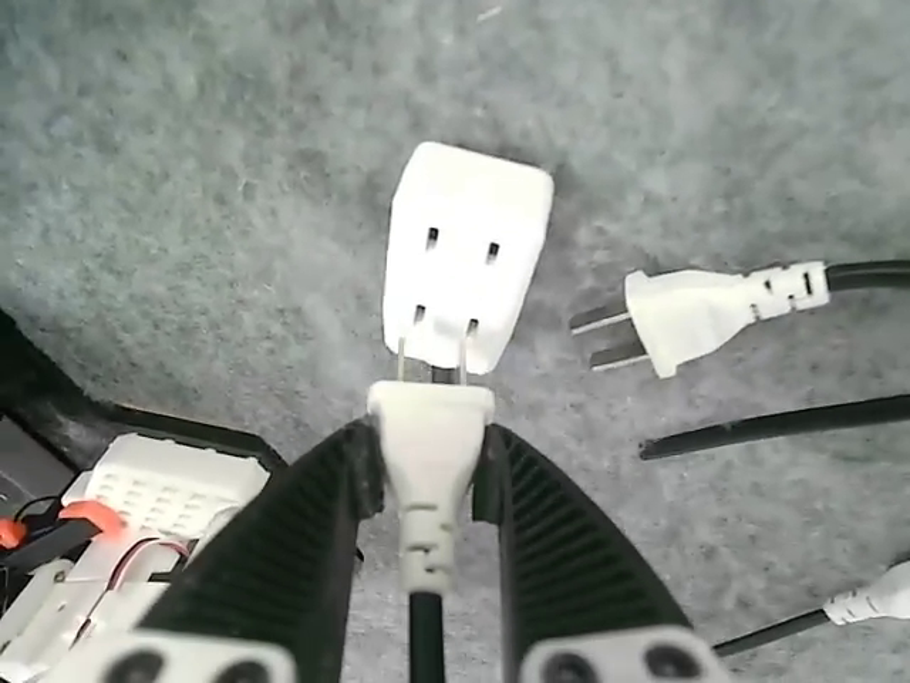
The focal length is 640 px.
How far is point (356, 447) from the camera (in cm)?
12.3
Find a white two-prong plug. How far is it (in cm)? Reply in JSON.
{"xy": [431, 410], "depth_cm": 13.2}
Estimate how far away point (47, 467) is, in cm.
24.7
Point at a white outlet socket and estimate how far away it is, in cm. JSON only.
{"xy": [469, 255], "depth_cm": 13.5}
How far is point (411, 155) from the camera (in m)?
0.14
